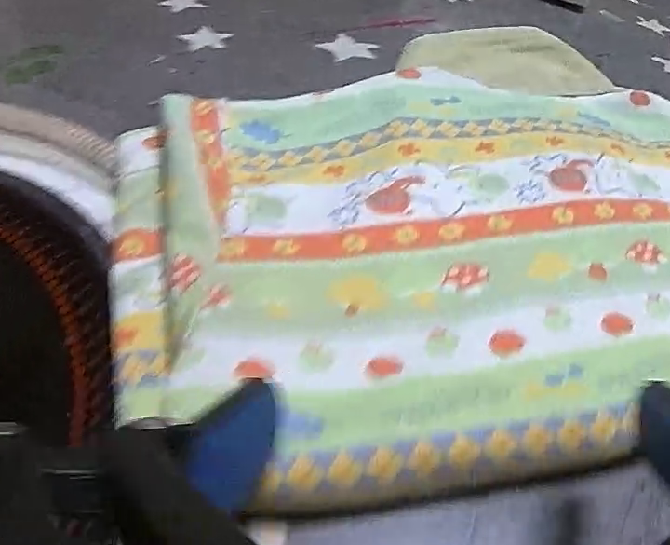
<question>From the camera, how far is point (43, 74) (cm)?</question>
<answer>30.4 cm or so.</answer>
<question>From where the camera stands, is point (372, 341) or point (227, 133) closer?</question>
<answer>The nearer one is point (372, 341).</answer>
<question>What's the z-distance of point (504, 201) from the camera (cm)?</question>
<answer>Depth: 23.1 cm.</answer>
